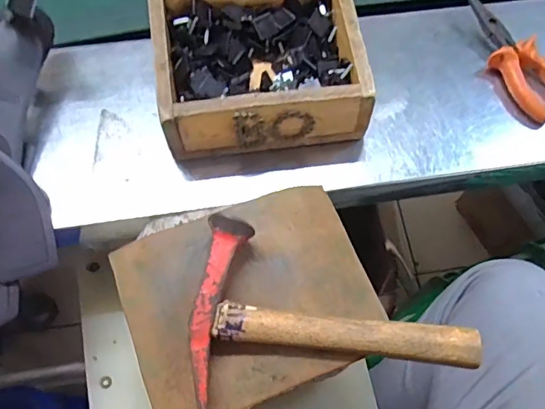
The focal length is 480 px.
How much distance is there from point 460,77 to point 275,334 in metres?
0.335

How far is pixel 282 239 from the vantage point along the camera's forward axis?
38.1 cm

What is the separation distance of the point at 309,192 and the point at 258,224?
0.052m

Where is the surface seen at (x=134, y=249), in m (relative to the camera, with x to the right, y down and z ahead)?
(-0.108, 0.038, 0.378)

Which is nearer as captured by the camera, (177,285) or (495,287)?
(177,285)

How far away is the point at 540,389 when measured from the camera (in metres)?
0.415

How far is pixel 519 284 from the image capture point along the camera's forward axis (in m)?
0.455

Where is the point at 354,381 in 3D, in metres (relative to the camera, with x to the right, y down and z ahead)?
(0.085, 0.182, 0.467)

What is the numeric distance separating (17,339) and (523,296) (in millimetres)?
1072

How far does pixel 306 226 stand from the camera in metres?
0.385

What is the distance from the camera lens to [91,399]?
1.512ft

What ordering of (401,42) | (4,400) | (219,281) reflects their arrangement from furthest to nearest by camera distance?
(4,400) → (401,42) → (219,281)

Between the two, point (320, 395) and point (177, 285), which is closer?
point (177, 285)

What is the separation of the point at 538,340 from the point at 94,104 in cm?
47.7

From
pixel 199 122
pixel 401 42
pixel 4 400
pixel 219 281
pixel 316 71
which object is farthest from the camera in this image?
pixel 4 400

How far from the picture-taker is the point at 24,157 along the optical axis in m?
0.437

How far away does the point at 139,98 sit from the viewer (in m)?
0.481

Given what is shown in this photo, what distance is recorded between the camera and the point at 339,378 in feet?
1.534

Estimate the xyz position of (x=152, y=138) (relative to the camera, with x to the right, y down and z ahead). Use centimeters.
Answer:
(-11.2, -5.8, 46.6)

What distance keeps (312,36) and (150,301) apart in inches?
11.41

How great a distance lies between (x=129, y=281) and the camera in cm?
36.7

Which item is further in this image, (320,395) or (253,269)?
(320,395)
